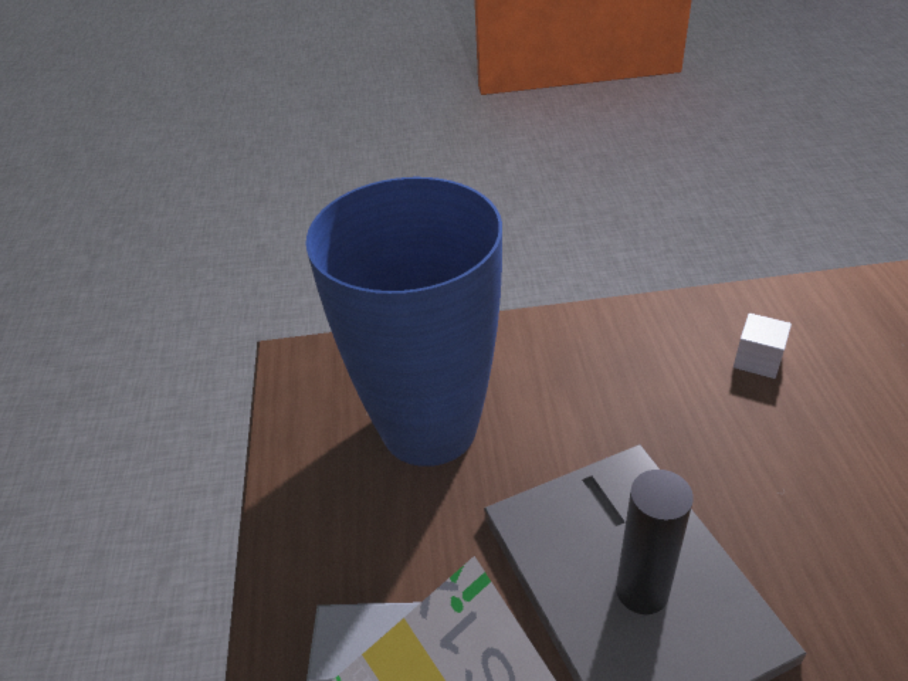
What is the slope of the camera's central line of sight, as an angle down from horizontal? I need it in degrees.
43 degrees
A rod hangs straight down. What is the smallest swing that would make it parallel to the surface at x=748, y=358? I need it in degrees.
0 degrees
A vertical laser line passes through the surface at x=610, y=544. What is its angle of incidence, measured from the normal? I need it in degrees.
0 degrees
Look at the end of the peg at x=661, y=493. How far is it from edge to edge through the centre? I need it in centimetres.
2cm
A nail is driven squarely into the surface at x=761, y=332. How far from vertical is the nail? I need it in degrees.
0 degrees
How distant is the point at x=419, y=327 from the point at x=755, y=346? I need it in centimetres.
17cm
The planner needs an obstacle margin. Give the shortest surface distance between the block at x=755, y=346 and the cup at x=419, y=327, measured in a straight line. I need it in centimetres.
12cm
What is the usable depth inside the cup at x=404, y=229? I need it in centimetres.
10cm
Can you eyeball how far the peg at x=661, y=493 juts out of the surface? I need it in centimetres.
6cm
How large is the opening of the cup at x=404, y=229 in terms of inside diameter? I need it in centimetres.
7cm
